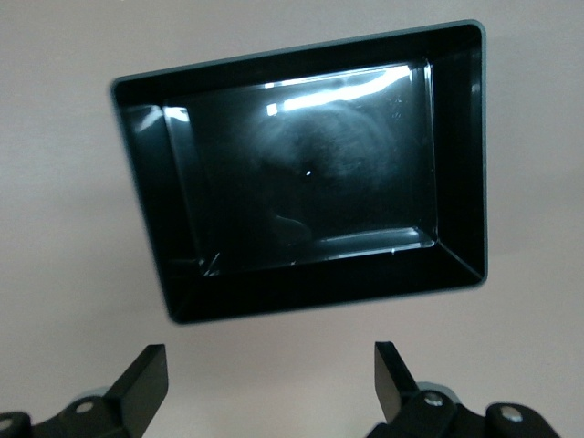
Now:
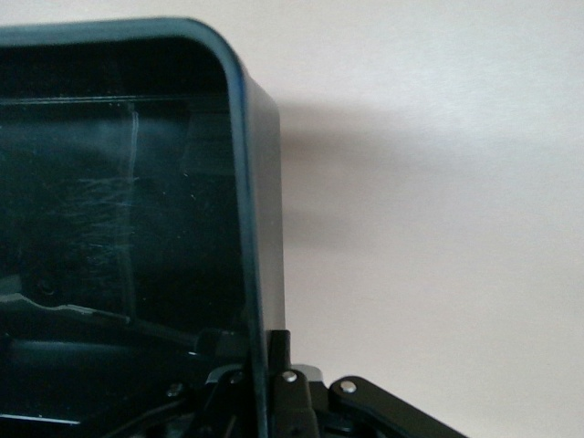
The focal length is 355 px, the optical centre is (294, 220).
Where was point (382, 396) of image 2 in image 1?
on the gripper
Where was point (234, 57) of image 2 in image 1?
moved
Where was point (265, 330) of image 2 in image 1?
on the gripper
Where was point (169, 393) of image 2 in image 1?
on the gripper
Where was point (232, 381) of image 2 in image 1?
on the gripper
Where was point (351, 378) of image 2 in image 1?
on the gripper
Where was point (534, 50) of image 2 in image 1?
out of view
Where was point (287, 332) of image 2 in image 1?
on the gripper
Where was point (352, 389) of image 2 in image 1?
on the gripper
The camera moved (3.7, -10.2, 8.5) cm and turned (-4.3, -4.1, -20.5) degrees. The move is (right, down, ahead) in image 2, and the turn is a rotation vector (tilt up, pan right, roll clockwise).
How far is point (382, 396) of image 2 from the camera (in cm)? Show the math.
Match in image 1: it moves with the camera, so can't triangulate
Depth ≈ 10.5 cm
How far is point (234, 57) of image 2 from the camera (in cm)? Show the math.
Match in image 1: it moved, so can't triangulate
Depth ≈ 8.3 cm
